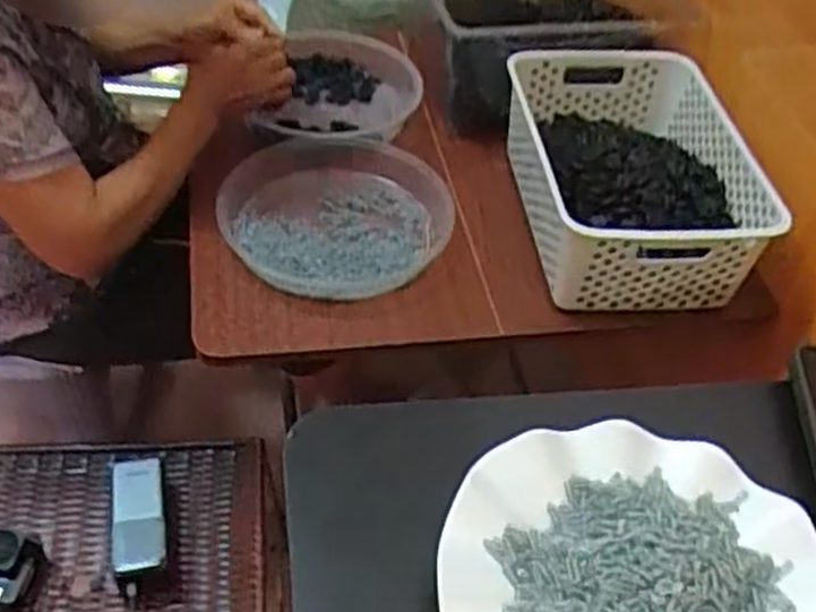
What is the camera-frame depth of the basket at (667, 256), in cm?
90.5
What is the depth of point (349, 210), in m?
0.880
